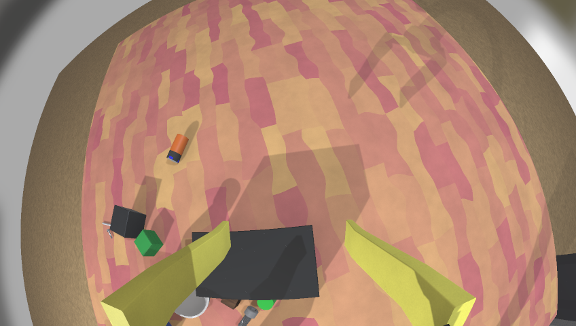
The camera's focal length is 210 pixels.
fingertips to the bolt at (248, 316) under 0.081 metres? (Y/N)
Answer:
N
you're the gripper. is the battery less than 0.5 metres from your fingertips? (Y/N)
Answer:
Y
Which side would I find the cube at (127, 222) on relative to my fingers, left or right?
Answer:
Relative to the end effector, the cube at (127, 222) falls on the left.
Aligning with the block at (148, 243). Lateral correction? Vertical correction (m)?
Answer:
The end effector points straight at the block at (148, 243) after shifting 0.234 metres to the left and 0.089 metres down.
Fingertips to the box at (265, 266): how far (m)?
Answer:
The box at (265, 266) is located 0.081 metres from the end effector's fingertips.
relative position of the cap wrt fingertips in gripper coords
Use m.
Answer:
The three-part move needed to put the fingertips on the cap is 0.029 metres to the left, 0.142 metres down and 0.074 metres forward.
To get my fingers lined up with point (132, 216), which way and how far do I move sideways (m)?
Answer:
Relative to the jaws, the side-to-side position of point (132, 216) is 0.277 metres to the left.
What would it take, sideways and vertically, for the arm to point at point (370, 187) (m)?
Answer:
To aim the arm at point (370, 187), jog it 0.129 metres to the right and 0.006 metres up.
